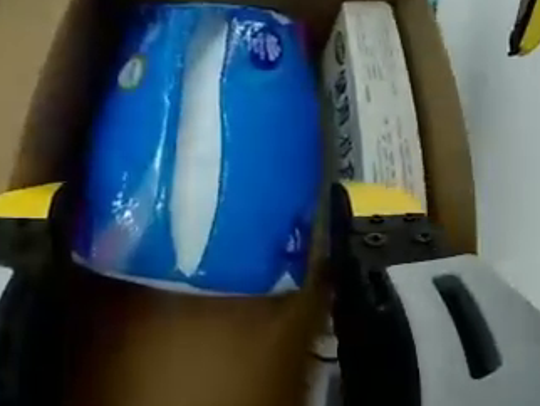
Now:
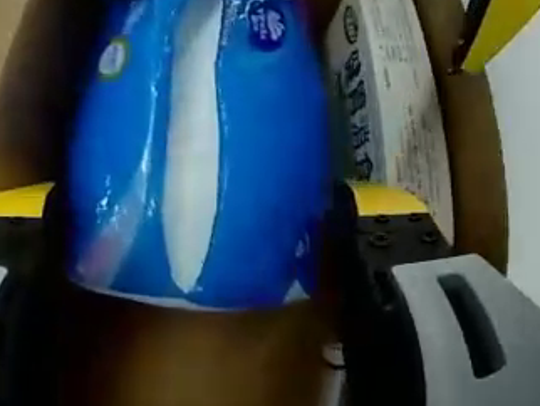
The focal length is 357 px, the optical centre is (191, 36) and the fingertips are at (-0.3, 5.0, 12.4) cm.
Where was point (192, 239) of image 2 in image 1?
[194, 231]
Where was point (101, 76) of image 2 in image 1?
[120, 88]
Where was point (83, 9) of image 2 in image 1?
[103, 28]
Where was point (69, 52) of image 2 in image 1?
[91, 67]
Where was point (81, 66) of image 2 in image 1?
[101, 79]
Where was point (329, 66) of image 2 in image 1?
[324, 83]
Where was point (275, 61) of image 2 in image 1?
[274, 78]
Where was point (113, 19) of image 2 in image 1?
[130, 38]
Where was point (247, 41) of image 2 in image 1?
[248, 60]
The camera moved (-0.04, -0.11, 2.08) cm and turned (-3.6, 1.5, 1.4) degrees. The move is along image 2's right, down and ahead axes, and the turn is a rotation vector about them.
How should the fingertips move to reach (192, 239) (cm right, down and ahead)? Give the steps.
Match in image 1: (194, 231)
Lens distortion: large, but it has little effect on this depth
Without the rotation = (194, 231) rotated by (3.6, -1.5, -1.4) degrees = (189, 203)
Parallax in y = 203 - 239 = -36 px
Pixels from centre = 203 - 36 = 167 px
Depth = (focal length · move down - pixels from centre · move ahead) / parallax = (357 · (-0.11) - 167 · 2.08) / (-36) = (-39.27 - 347.36) / (-36) = -386.63 / (-36) = 10.7 cm
Right of the camera ≈ 0.0 cm
Down from the camera ≈ 6.9 cm
Offset = (right, down, depth) - fingertips = (0.0, 6.9, 10.7) - (-0.3, 5.0, 12.4) = (0.3, 1.9, -1.7) cm
Is that point where the fingertips would close? no
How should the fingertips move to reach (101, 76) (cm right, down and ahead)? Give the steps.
Match in image 1: (120, 88)
Lens distortion: small
Without the rotation = (120, 88) rotated by (3.6, -1.5, -1.4) degrees = (112, 67)
Parallax in x = 112 - 101 = 11 px
Pixels from centre = 112 - 191 = -79 px
Depth = (focal length · move right - pixels from centre · move ahead) / parallax = (357 · (-0.04) - (-79) · 2.08) / 11 = (-14.28 - (-164.32)) / 11 = 150.04 / 11 = 13.6 cm
Right of the camera = (x - centre x) · depth / focal length = (101 - 191) · 13.6 / 357 = -3.4 cm
Down from the camera = (y - centre y) · depth / focal length = (76 - 36) · 13.6 / 357 = 1.5 cm
Offset = (right, down, depth) - fingertips = (-3.4, 1.5, 13.6) - (-0.3, 5.0, 12.4) = (-3.1, -3.5, 1.2) cm
Is that point where the fingertips would close? no
